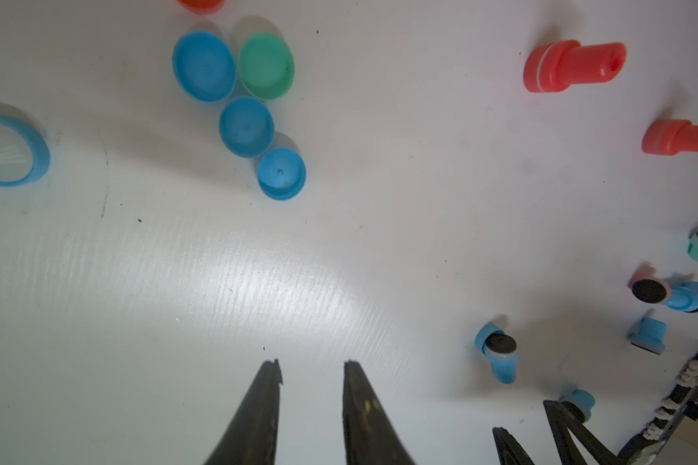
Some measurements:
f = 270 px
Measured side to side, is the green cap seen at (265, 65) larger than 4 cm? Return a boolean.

false

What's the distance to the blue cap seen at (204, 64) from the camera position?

12.0 cm

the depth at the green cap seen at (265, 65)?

12.6 cm

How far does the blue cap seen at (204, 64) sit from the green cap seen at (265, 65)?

2.7 cm

